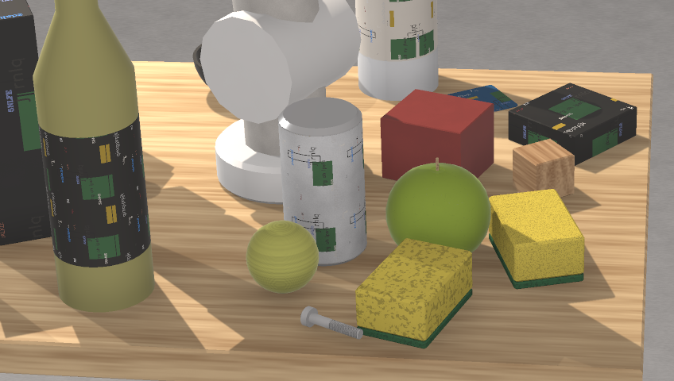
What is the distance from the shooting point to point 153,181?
5.774 feet

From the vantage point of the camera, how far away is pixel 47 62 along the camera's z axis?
148.7 cm

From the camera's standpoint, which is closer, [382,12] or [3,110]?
[3,110]

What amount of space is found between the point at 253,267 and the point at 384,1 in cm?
38.7

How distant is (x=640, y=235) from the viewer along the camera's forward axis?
5.373ft

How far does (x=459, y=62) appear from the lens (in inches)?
138.42

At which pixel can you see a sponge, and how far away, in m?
(414, 293), 1.492 m

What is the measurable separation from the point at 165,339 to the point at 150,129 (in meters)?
0.373

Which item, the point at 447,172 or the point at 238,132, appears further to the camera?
the point at 238,132

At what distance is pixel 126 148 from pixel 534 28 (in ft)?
7.218

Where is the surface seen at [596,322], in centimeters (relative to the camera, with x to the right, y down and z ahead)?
(19.5, 9.9, 151.9)

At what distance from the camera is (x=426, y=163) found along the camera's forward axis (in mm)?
1717

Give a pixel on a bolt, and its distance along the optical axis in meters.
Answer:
[314,318], 1.522 meters

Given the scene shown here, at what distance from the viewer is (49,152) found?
1513 mm

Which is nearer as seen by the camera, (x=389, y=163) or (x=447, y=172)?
(x=447, y=172)

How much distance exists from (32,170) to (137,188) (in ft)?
0.475

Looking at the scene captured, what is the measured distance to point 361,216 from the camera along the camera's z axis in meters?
1.608

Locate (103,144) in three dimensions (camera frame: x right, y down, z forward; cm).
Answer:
(-17.3, -3.4, 150.0)

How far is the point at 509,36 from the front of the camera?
3610mm
